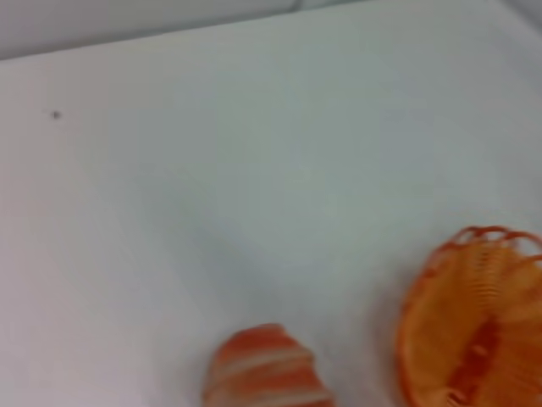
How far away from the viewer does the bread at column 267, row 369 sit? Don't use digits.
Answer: two hundred fifty-three millimetres
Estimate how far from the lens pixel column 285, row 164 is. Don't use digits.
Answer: three hundred ninety-six millimetres
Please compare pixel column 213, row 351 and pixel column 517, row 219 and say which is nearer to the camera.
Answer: pixel column 213, row 351
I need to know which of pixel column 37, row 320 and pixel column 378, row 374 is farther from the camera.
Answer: pixel column 378, row 374
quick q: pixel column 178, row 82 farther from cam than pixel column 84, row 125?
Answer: yes
